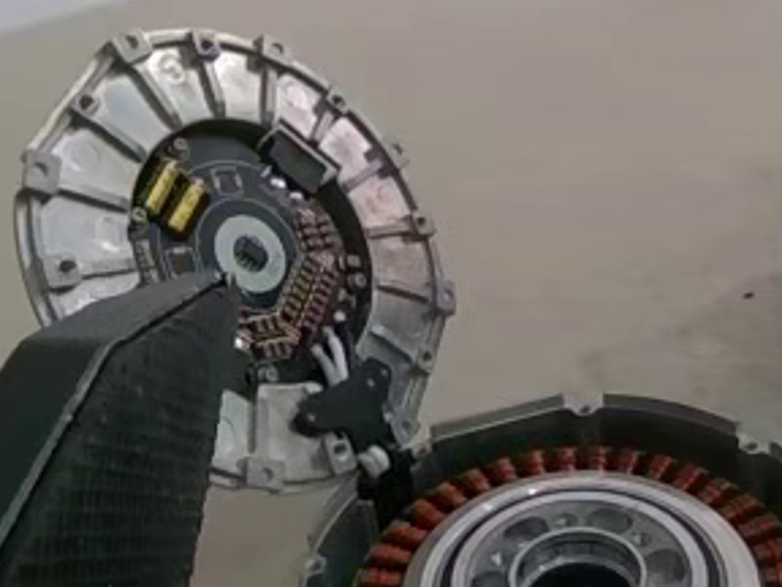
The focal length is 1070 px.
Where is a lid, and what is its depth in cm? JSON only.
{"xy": [199, 150], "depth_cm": 19.3}
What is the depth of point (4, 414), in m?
0.070
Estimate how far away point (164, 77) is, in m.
0.187
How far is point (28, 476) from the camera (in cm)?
6.5
